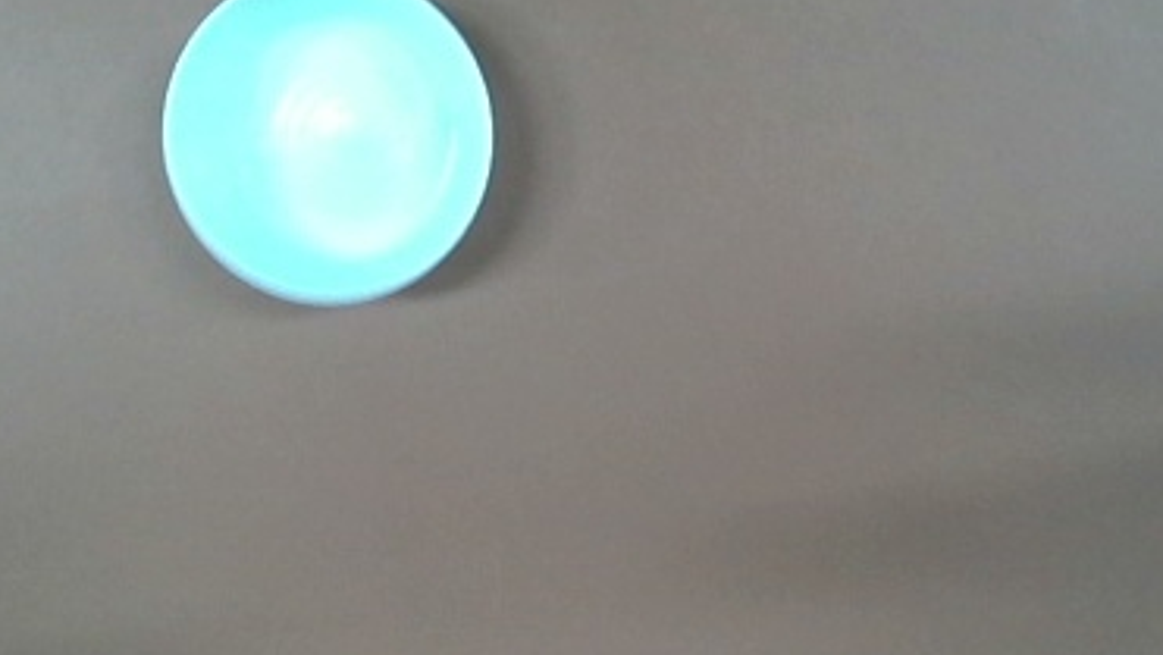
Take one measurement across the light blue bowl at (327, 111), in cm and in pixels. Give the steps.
True size ≈ 12.1 cm
Opposite edges: (164, 136), (490, 136)
Apparent size = 490 - 164 = 326 px
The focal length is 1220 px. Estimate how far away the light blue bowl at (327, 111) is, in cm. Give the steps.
Depth = focal length × true size / apparent size = 1220 × 12.1 / 326 = 45.3 cm
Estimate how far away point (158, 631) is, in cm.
51.7
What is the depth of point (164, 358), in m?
0.499
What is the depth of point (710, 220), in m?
0.488
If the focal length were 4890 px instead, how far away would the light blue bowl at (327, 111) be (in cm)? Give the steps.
Depth = focal length × true size / apparent size = 4890 × 12.1 / 326 = 181.5 cm
